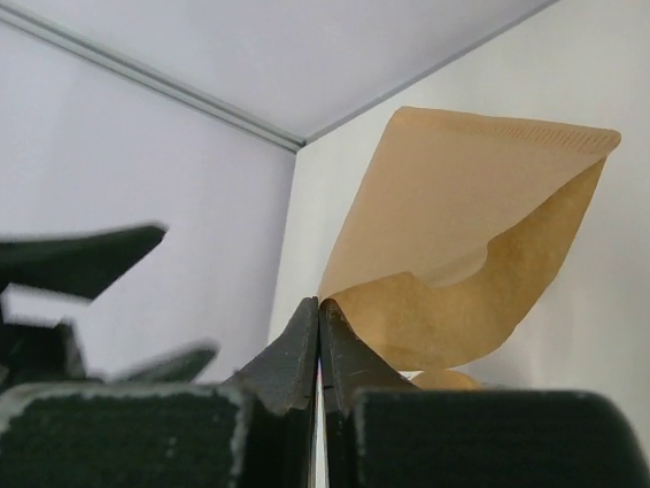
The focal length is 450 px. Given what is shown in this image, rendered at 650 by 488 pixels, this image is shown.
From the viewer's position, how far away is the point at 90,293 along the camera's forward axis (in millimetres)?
277

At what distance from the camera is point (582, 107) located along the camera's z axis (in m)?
0.482

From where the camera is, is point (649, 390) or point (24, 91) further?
point (24, 91)

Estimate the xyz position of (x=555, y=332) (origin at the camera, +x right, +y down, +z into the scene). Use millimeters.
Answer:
(227, 87, 437)

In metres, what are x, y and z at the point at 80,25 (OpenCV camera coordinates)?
(-0.408, -0.364, 0.753)

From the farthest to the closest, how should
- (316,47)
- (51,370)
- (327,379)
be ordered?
1. (316,47)
2. (51,370)
3. (327,379)

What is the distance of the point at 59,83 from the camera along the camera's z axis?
0.772 meters

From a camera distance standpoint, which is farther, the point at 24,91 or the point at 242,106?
the point at 242,106

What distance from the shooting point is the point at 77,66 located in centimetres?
79.4

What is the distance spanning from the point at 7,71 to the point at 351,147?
1.923 feet

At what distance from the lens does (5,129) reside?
71.6cm

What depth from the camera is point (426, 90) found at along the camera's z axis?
710 mm

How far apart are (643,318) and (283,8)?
0.585m

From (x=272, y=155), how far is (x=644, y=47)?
27.80 inches

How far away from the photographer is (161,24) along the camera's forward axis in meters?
0.720

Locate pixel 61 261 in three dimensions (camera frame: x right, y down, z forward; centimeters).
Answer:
(-14.7, 1.0, 24.8)

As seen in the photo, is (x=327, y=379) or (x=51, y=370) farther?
(x=51, y=370)

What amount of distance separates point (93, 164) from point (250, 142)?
0.322 meters

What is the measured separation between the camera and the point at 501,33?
2.015 ft

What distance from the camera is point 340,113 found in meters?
0.878

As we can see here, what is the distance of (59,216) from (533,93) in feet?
2.413

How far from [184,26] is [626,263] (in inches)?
27.17

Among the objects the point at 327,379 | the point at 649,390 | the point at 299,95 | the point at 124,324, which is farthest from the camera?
the point at 299,95
